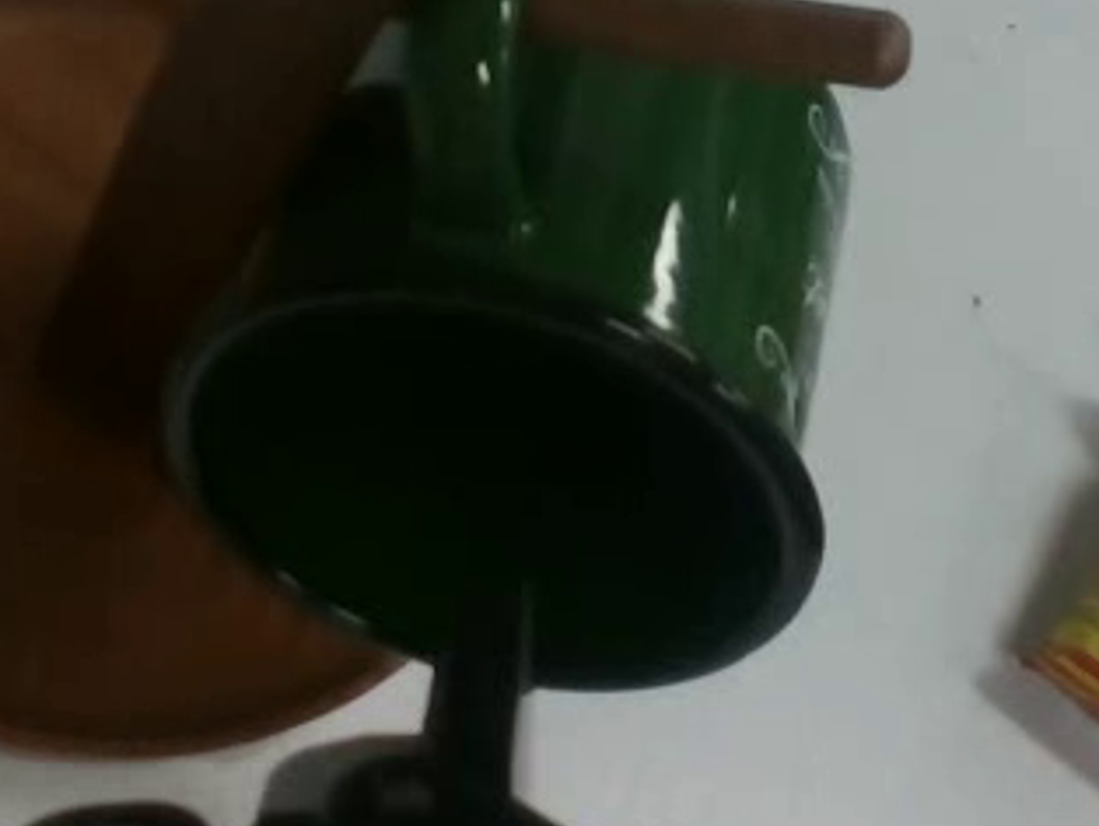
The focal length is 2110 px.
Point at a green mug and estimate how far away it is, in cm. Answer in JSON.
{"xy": [607, 239], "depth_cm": 26.2}
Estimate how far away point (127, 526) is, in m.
0.350
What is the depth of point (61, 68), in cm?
38.4
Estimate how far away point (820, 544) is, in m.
0.275
